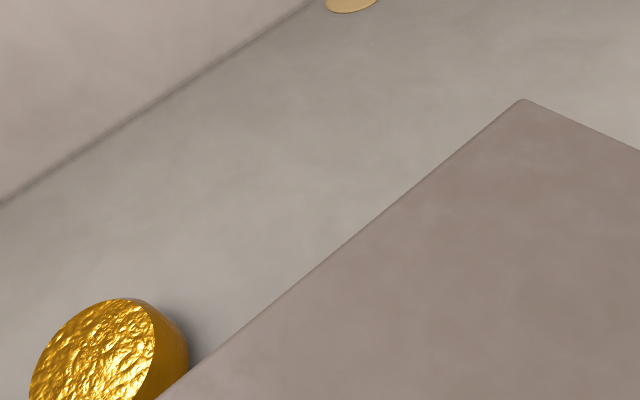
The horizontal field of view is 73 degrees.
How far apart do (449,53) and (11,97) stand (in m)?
1.88

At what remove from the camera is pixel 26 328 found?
5.121 feet

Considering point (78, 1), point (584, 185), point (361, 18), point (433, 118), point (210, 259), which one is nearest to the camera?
point (584, 185)

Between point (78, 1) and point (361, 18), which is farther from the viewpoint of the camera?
point (361, 18)

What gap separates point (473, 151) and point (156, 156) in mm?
1710

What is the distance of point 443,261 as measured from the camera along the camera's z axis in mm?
461

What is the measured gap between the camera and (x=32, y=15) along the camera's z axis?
173.3 centimetres

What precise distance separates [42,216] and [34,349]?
2.152 feet

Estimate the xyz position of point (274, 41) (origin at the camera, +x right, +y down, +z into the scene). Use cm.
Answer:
(-24.1, -83.9, 230.1)

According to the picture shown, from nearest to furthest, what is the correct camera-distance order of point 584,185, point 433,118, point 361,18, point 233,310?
point 584,185 < point 233,310 < point 433,118 < point 361,18

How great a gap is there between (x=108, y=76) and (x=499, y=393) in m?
2.14

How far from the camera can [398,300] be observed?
0.45 meters

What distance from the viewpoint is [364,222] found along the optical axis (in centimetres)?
146.5

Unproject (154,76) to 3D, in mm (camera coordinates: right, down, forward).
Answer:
(-821, -613, 2157)

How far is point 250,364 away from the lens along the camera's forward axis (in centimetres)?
44.7

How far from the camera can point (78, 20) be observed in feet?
6.02

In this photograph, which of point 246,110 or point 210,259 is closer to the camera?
point 210,259

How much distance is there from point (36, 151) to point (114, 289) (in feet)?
3.00

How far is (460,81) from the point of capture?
175.8 centimetres

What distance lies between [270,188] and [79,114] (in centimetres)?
107.3

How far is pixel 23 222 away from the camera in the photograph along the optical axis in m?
1.93

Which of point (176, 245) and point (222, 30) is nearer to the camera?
point (176, 245)

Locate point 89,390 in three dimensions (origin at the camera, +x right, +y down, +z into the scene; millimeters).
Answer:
(-618, 511, 1166)
